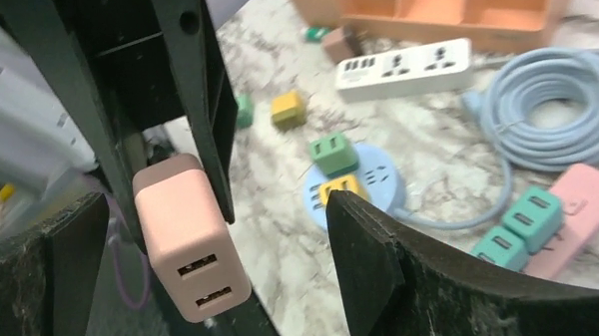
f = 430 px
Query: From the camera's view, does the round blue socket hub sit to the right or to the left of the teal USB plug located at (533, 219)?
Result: Left.
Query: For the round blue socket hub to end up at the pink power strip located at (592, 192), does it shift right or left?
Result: Right.
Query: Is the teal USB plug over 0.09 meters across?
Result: No.
